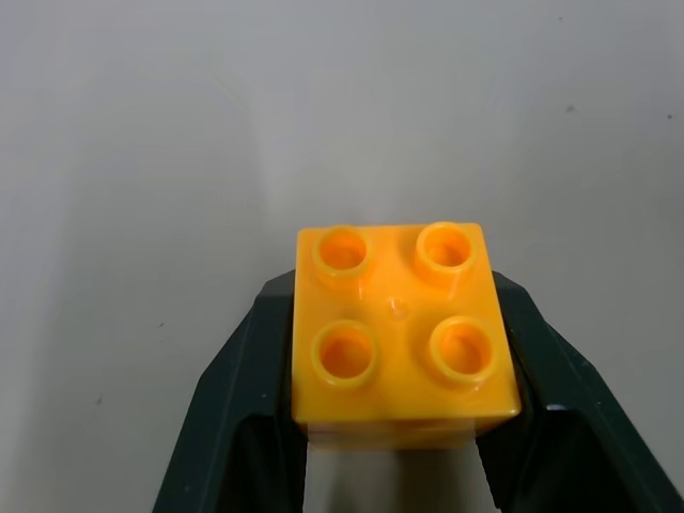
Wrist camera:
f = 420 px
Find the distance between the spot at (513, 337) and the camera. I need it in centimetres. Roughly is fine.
7cm
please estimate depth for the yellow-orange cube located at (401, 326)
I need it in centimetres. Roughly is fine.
7cm
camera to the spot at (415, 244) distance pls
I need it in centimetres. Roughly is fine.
7cm
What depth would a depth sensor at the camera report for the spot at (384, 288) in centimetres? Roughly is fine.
7cm
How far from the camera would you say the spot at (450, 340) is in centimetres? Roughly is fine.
6cm
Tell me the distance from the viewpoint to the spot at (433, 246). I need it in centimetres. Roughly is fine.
7cm
